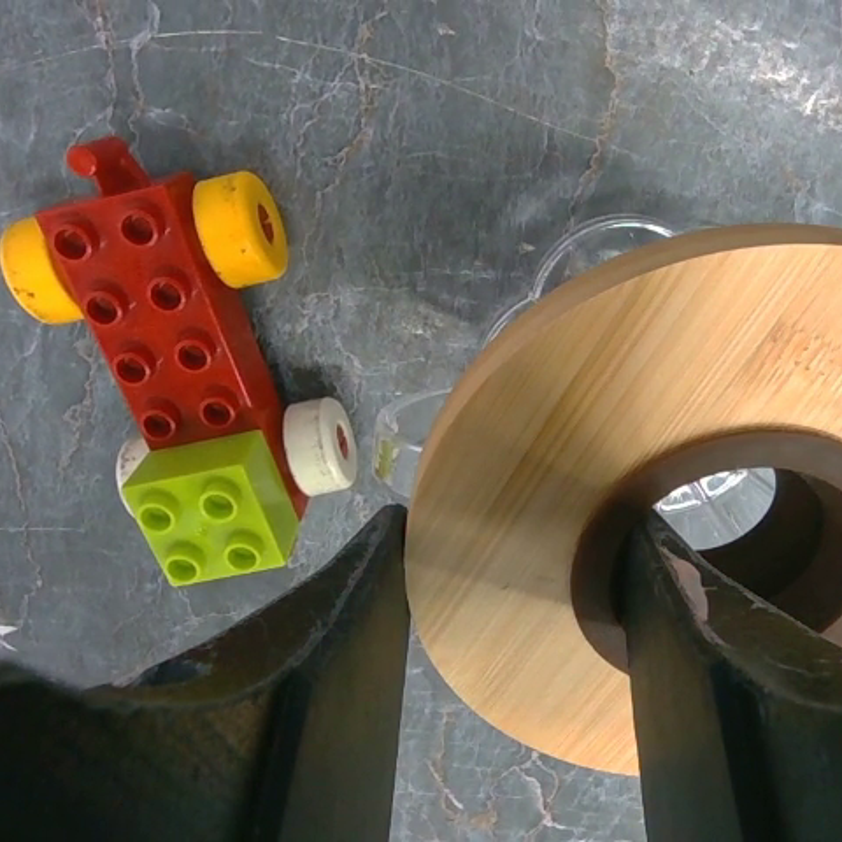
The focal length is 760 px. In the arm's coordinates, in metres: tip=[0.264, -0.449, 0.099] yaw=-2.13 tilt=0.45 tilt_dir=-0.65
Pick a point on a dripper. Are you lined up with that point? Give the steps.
Dripper: at (825, 351)
Spot straight below the gripper: (517, 518)
Offset right in the picture ≈ 0.046 m
Offset up in the picture ≈ 0.041 m
Picture right, in the arm's axes = (cos(yaw), sin(yaw)) = (cos(-2.13), sin(-2.13)) = (-0.531, -0.848)
Picture up, in the arm's axes = (-sin(yaw), cos(yaw)) = (0.848, -0.531)
Move = offset right · picture right + offset up · picture up = 0.046 · (-0.531, -0.848) + 0.041 · (0.848, -0.531) = (0.010, -0.061) m
Target = tip + move = (0.264, -0.449) + (0.010, -0.061) = (0.274, -0.510) m
Distance to move = √(0.010² + (-0.061)²) = 0.062 m
Lined up (within 0.02 m)? 0.062 ≥ 0.02, so no
